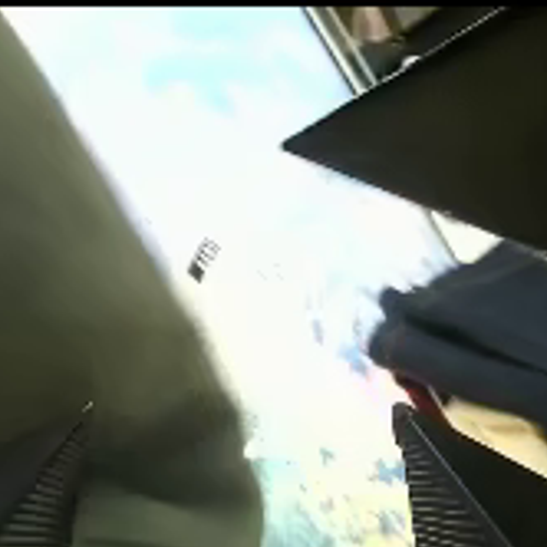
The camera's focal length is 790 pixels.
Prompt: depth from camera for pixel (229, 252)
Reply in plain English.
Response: 50.8 centimetres from the camera.

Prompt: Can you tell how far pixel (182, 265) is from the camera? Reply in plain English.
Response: Roughly 47.1 centimetres.

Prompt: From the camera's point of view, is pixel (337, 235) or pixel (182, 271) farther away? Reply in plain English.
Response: Pixel (337, 235) is more distant.

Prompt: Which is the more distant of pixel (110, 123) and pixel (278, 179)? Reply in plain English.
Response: Pixel (278, 179) is the more distant one.

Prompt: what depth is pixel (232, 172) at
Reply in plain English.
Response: Estimated at 55.8 centimetres.

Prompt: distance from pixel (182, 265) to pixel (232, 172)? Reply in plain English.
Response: Roughly 11.2 centimetres.

